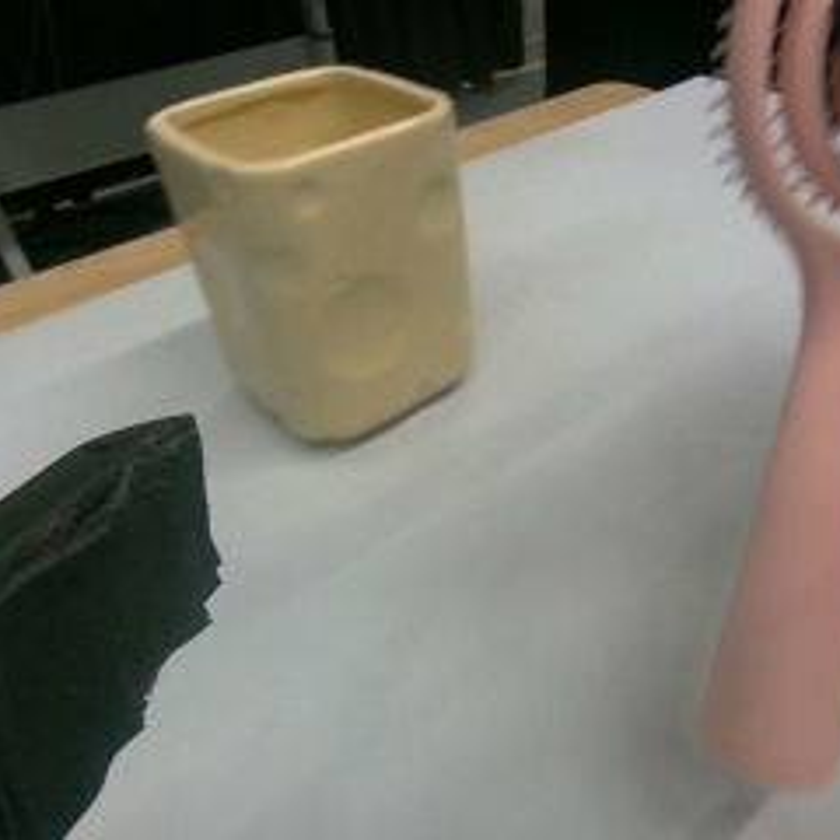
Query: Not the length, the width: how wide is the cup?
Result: Close to 92 mm.
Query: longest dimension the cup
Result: Probably 134 mm.
